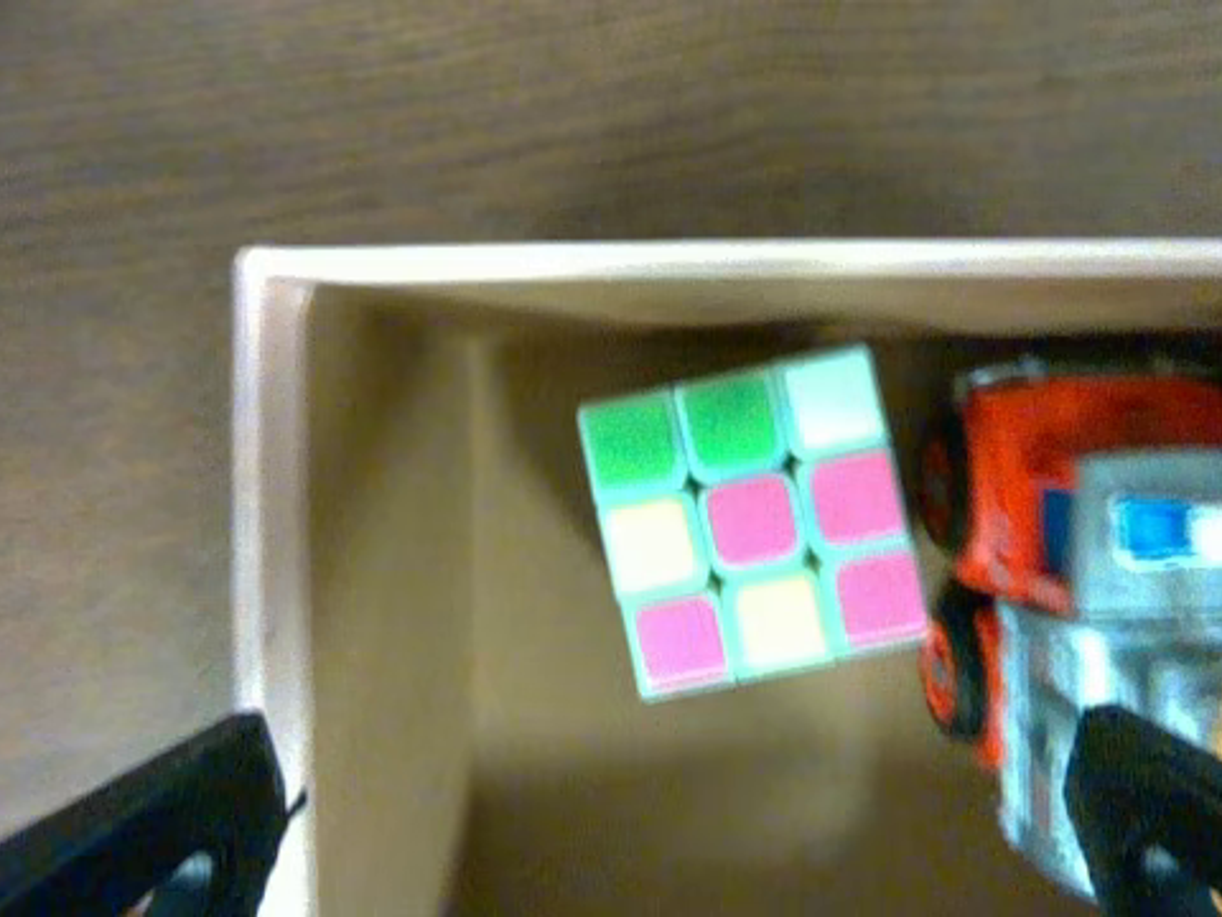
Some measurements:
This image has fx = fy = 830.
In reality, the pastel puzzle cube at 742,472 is 57 millimeters wide.
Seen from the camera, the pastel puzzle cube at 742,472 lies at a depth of 159 millimeters.
